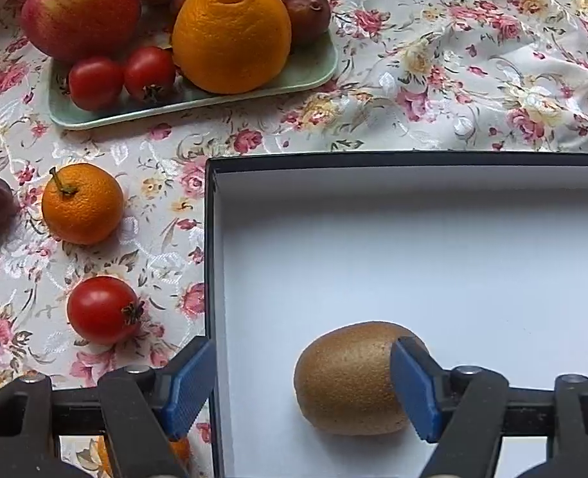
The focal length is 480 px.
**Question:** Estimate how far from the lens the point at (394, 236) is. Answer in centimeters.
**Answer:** It's roughly 24.7 centimeters from the lens.

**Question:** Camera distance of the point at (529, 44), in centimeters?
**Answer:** 31.0 centimeters.

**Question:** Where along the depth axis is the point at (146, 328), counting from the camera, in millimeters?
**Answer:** Somewhere near 227 millimeters.

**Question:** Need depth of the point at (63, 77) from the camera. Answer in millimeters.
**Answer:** The point at (63, 77) sits about 274 millimeters away.

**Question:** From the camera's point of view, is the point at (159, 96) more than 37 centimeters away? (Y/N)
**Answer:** N

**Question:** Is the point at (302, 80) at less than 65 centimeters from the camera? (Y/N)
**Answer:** Y

